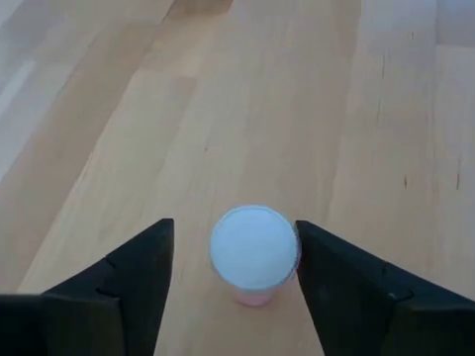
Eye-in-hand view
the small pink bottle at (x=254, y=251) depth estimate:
9.6 cm
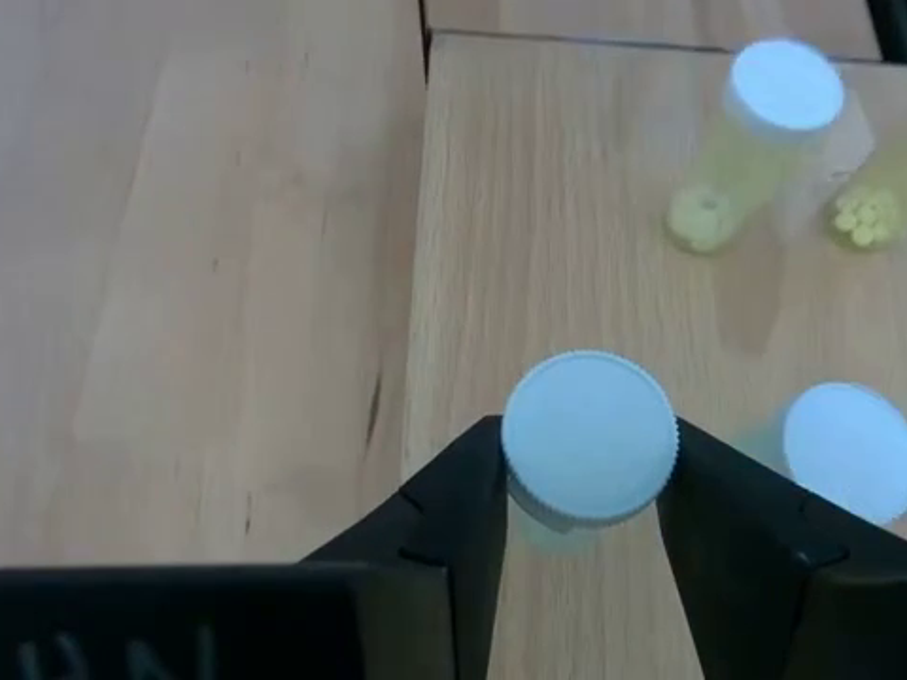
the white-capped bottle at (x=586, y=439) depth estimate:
9.1 cm
